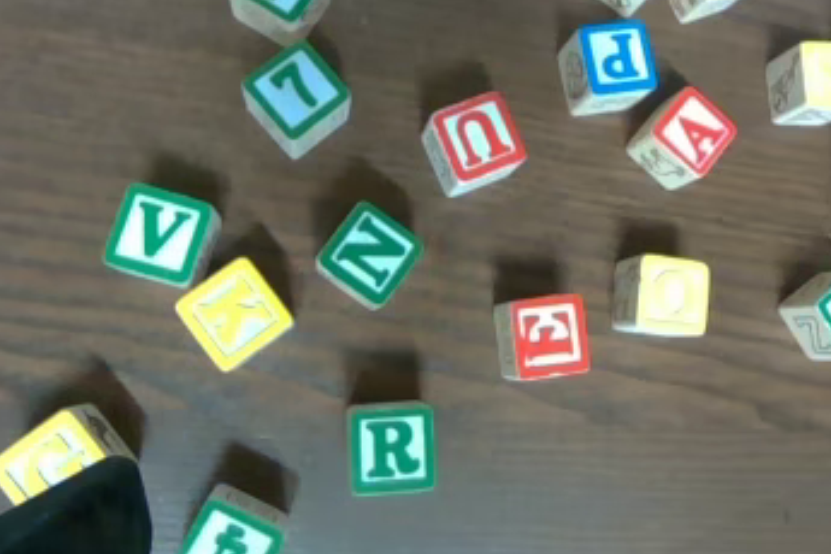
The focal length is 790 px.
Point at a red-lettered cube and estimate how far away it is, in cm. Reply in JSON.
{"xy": [543, 323], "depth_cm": 30.0}
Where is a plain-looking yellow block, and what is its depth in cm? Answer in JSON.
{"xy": [75, 439], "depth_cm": 25.8}
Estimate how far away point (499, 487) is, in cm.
31.7
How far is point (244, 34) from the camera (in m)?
0.32
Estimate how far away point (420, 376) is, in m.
0.32
